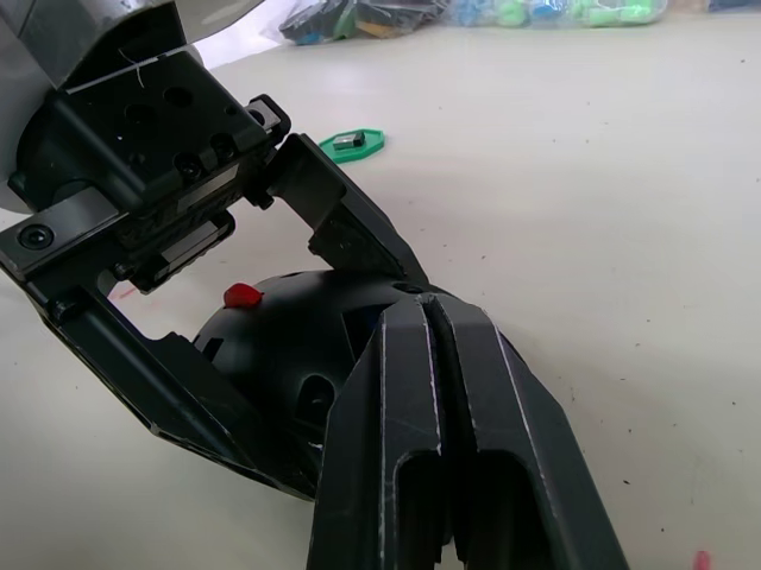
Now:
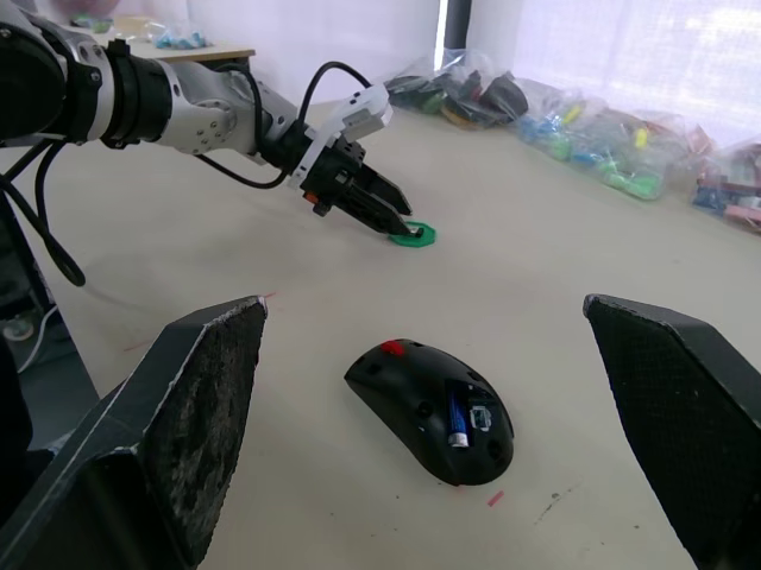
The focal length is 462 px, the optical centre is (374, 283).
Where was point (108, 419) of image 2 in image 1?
on the gripper
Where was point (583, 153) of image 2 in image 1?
[544, 4]
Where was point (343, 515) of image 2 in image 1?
out of view
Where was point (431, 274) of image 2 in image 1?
[390, 184]
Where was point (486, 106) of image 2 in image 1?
[407, 1]
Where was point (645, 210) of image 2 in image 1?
[652, 35]
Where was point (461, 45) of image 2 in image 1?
out of view
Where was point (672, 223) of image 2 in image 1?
[698, 35]
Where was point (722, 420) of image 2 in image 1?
on the gripper
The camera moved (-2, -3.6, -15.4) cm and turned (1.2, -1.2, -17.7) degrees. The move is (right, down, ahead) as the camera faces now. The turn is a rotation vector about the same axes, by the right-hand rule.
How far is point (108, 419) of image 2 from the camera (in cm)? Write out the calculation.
In image 1: it moves with the camera, so can't triangulate
Depth ~ 5.8 cm
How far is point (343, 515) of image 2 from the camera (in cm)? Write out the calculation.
In image 1: out of view, so can't triangulate
Depth ~ 22.8 cm
